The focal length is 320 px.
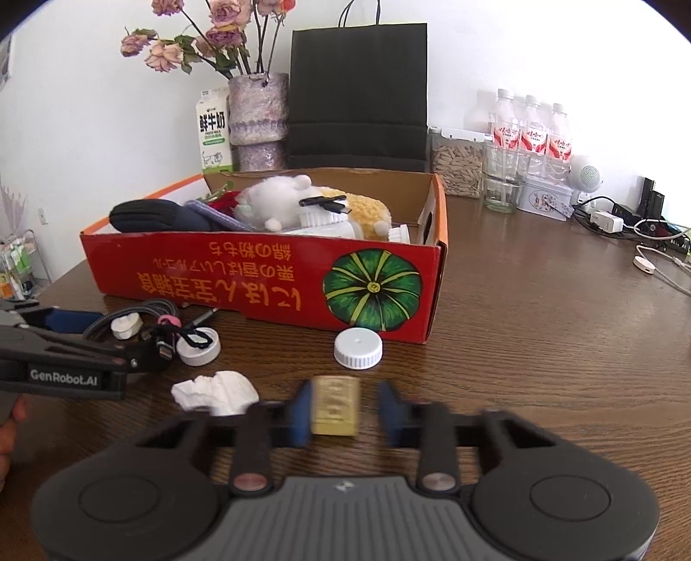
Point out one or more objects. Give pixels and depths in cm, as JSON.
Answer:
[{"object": "table", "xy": [540, 345], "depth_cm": 20.5}]

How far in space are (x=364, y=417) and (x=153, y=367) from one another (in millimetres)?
128

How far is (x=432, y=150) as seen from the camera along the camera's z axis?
504 mm

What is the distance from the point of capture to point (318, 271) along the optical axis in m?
0.190

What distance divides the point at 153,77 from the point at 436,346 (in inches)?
37.44

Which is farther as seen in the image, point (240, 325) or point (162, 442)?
point (240, 325)

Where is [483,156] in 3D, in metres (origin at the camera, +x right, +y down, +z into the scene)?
(0.241, -0.272, 0.481)

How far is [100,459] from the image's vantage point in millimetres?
51

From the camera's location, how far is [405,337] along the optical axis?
0.207 meters

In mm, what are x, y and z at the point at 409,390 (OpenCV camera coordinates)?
(36, 45, 178)

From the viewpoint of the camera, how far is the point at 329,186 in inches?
15.02

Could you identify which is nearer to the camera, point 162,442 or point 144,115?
point 162,442

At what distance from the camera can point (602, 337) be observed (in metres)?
0.207

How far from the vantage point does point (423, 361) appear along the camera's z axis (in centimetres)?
19.7

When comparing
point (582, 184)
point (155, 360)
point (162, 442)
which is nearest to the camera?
point (162, 442)

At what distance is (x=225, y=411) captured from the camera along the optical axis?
0.469ft

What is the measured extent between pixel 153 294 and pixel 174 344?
89mm

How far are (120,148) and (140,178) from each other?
0.135m
